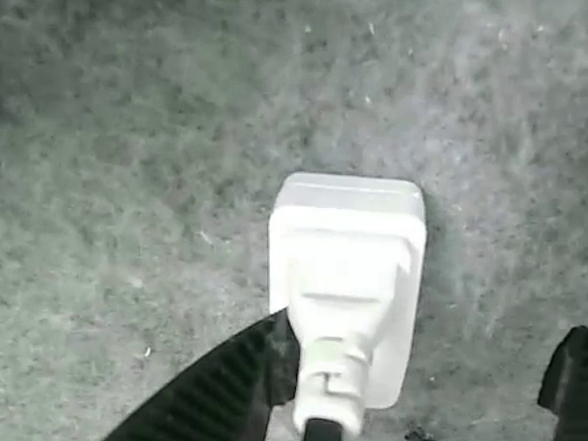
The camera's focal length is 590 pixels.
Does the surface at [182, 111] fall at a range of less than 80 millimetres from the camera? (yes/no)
no
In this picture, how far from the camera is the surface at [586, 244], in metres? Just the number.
0.121
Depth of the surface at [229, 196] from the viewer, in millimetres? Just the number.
128
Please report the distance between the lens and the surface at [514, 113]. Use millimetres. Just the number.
112
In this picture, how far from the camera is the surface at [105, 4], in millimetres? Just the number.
113
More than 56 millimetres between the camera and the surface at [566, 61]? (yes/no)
yes
